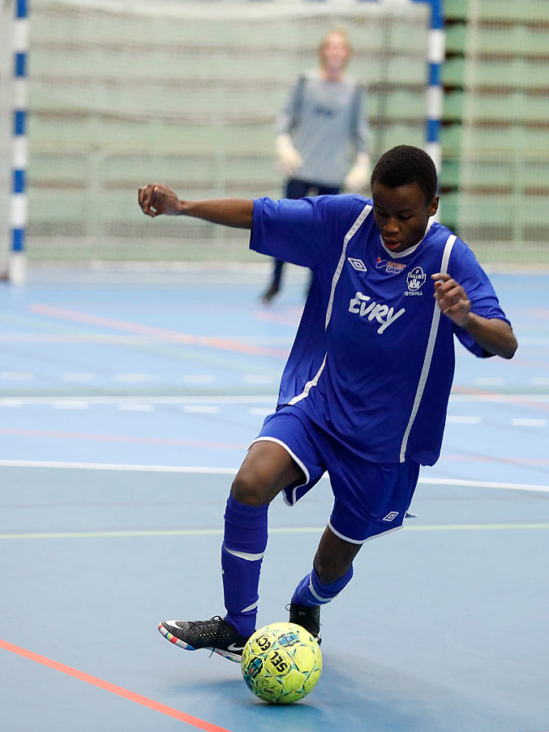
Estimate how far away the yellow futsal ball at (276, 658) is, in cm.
797.7
